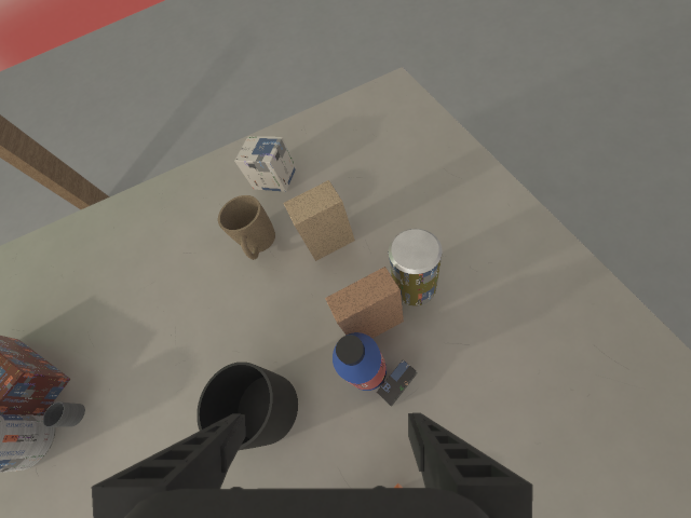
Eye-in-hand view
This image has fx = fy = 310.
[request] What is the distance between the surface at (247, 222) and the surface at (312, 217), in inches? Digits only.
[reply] 7.9
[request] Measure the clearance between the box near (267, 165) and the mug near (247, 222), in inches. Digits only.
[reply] 3.1
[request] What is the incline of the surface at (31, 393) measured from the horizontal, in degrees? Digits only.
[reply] 90
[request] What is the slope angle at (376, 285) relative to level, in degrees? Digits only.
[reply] 0
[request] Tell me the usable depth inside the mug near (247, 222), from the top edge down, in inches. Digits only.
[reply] 3.1
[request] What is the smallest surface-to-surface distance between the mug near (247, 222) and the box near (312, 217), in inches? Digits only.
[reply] 2.2
